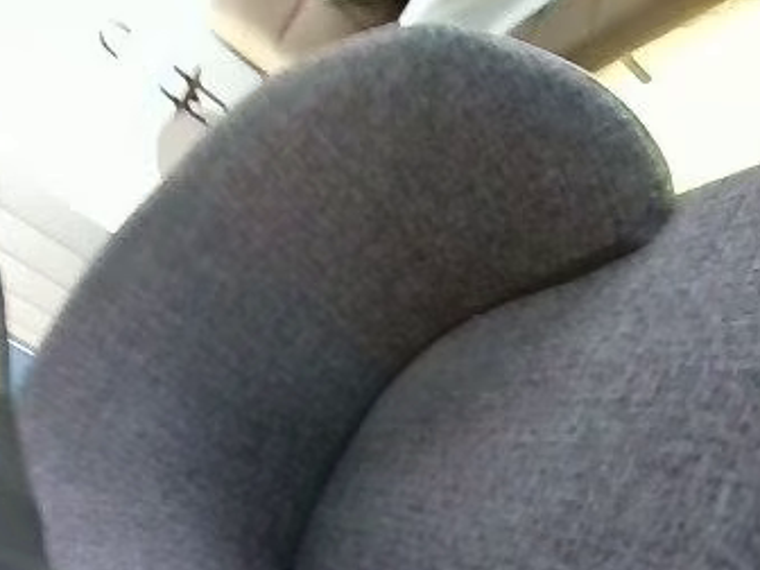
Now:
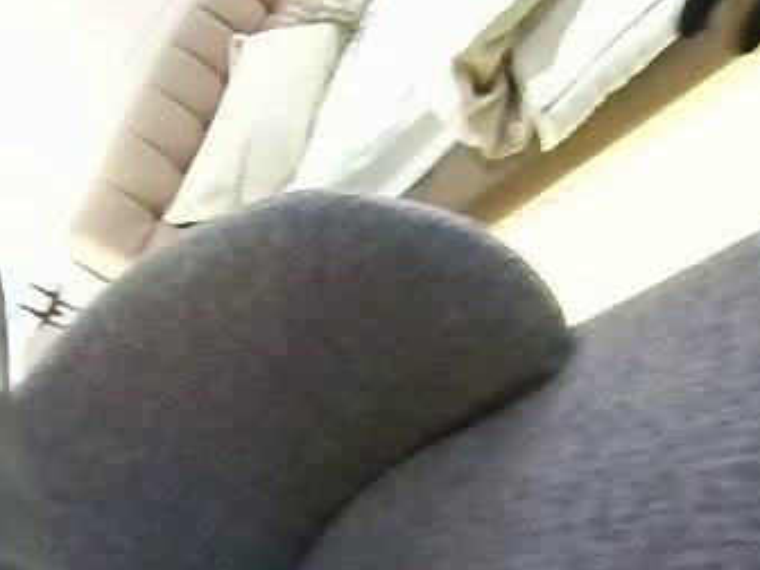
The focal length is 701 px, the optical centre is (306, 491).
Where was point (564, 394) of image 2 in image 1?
[641, 270]
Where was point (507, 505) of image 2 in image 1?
[555, 373]
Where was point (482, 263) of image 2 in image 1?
[592, 123]
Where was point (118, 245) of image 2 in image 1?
[262, 21]
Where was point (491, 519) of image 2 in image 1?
[539, 383]
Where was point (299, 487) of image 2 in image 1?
[390, 323]
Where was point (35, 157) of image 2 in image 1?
out of view
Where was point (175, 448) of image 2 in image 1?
[281, 273]
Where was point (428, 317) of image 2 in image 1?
[528, 173]
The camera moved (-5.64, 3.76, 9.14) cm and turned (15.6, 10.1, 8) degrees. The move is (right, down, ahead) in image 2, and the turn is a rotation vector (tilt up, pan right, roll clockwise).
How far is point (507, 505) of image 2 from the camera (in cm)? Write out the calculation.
Match in image 1: (555, 373)
Lens distortion: small
Without the rotation = (555, 373) rotated by (-15.6, -10.1, -8) degrees = (416, 543)
Parallax in x = 416 − 507 = -91 px
Pixels from centre = 416 − 306 = 110 px
Depth = (focal length × move right − pixels from centre × move ahead) / parallax = (701 × (-5.64) − 110 × 9.14) / (-91) = (-3953.64 − 1005.4) / (-91) = -4959.04 / (-91) = 54.5 cm
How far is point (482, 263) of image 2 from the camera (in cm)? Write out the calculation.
Match in image 1: (592, 123)
Lens distortion: too large to triangulate
Depth by eye ≈ 57.3 cm
